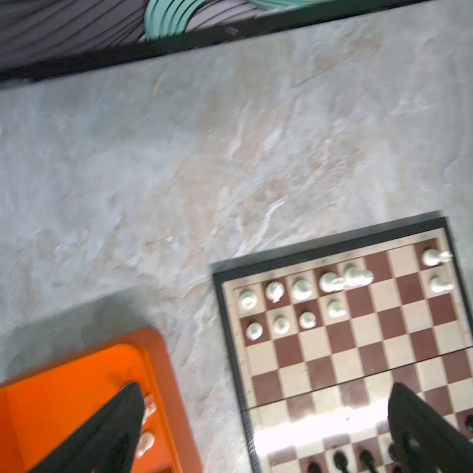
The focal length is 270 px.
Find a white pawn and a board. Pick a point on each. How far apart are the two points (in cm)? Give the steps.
White pawn: pixel (434, 257), depth ≈ 30.9 cm
Board: pixel (315, 378), depth ≈ 30.1 cm
Gap in the image plane ≈ 18.9 cm
Depth gap = 30.9 - 30.1 = 0.8 cm
Straight-line distance = √(gap in the image plane² + depth gap²) = √(18.9² + 0.8²) = 18.9 cm
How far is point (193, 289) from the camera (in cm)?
31.9
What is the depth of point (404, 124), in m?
0.34
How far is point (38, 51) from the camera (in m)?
0.33
